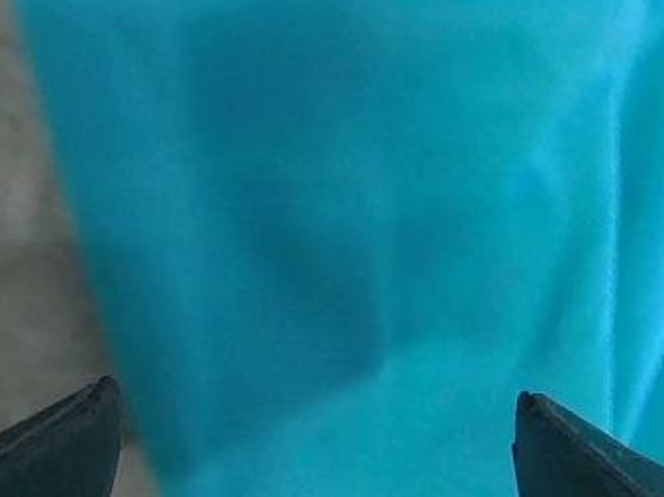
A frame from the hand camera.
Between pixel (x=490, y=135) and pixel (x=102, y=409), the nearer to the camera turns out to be pixel (x=102, y=409).
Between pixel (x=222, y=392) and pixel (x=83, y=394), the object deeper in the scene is pixel (x=222, y=392).
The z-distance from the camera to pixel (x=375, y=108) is 18.2 centimetres.
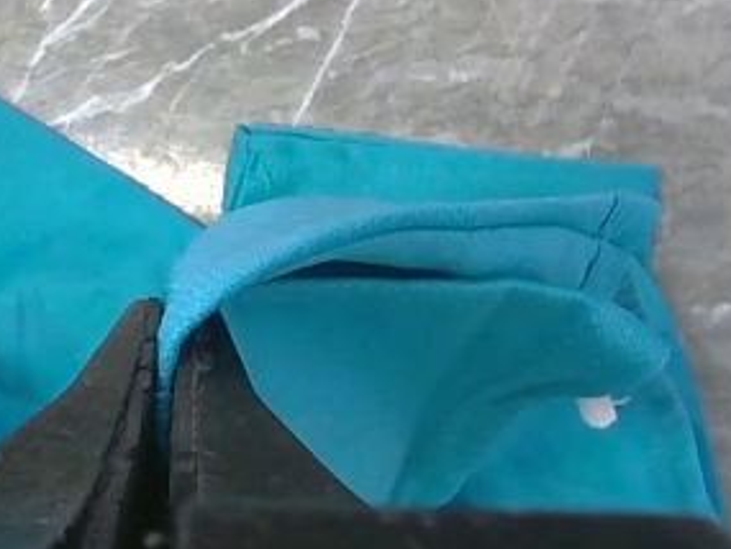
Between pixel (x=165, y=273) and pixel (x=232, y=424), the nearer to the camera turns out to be pixel (x=232, y=424).
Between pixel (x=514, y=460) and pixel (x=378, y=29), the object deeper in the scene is pixel (x=378, y=29).
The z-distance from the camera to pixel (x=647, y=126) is 36.8 centimetres.
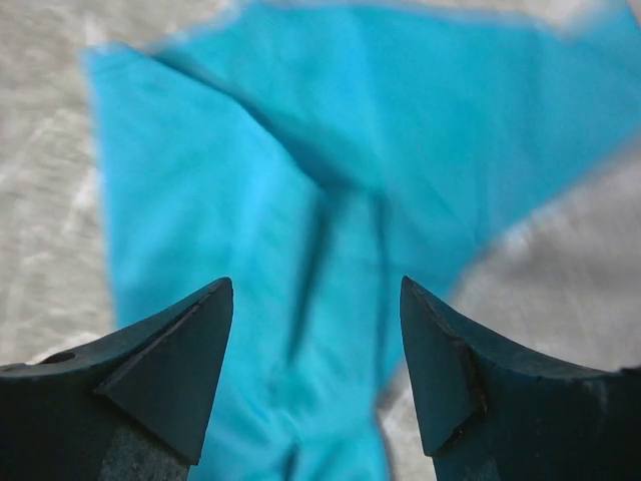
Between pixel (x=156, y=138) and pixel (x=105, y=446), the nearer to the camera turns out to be pixel (x=105, y=446).
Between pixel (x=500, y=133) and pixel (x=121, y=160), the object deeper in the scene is pixel (x=121, y=160).
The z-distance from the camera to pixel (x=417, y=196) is 20.7 centimetres.
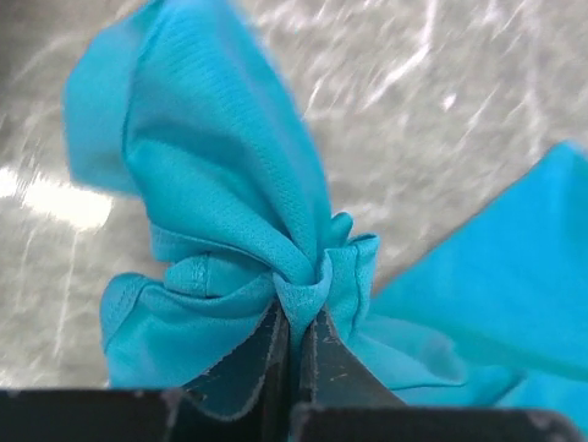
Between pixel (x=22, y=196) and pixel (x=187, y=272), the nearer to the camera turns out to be pixel (x=187, y=272).
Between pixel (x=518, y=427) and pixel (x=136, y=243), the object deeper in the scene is pixel (x=136, y=243).
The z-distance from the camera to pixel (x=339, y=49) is 34.9 centimetres.
